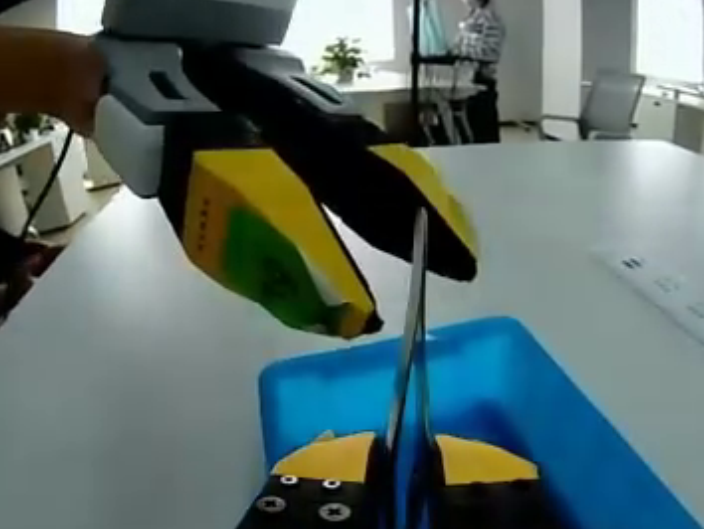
what is distance of the point at 430,343 to the camera
Reply in plain English.
The distance from the camera to the point at 430,343 is 185mm.
Tell me how far into the scene the point at 170,44 sits, measured from the camera. Reply in plain English.
The point at 170,44 is at a depth of 129mm.
Find the depth of the point at 112,58. Reply in plain English.
From where the picture was taken, the point at 112,58 is about 112mm away.
Is the point at 382,44 or the point at 442,287 the nearer one? Reply in plain English.
Comparing the point at 382,44 and the point at 442,287, the smaller distance from the camera belongs to the point at 442,287.
130mm: is the point at 645,448 farther than that from the camera?
yes
The point at 645,448 to the point at 573,40, how far? Reply in plain English.
In the real scene, the point at 645,448 and the point at 573,40 are separated by 4173mm, point to point.
quick q: the point at 573,40 under 5000mm from the cam?
yes
